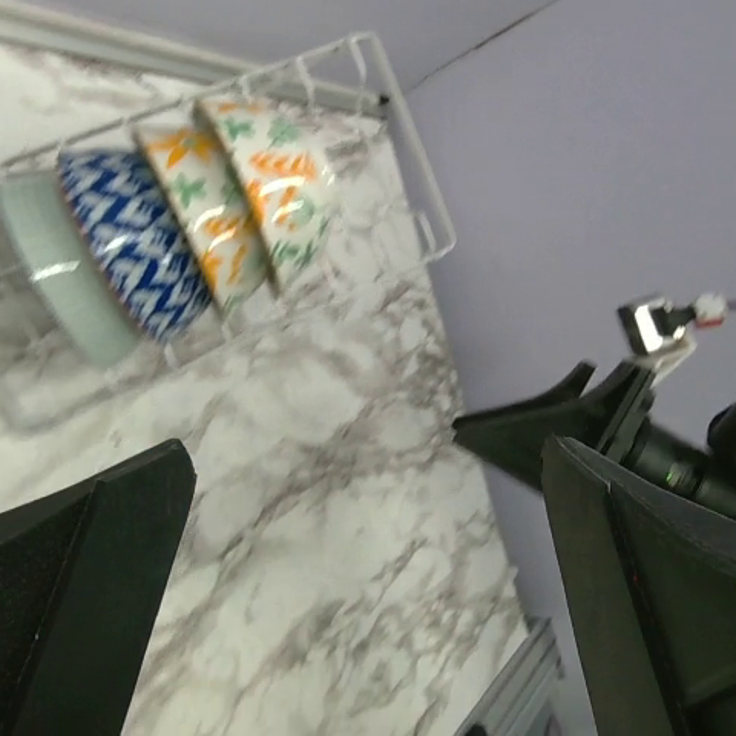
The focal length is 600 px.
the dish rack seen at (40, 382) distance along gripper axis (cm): 16.9
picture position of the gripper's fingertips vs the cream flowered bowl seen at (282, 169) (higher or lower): lower
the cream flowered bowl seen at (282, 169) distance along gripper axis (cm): 20.1
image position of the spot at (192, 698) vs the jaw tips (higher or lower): lower
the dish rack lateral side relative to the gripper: left
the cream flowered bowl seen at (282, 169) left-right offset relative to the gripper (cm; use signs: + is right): -4.9
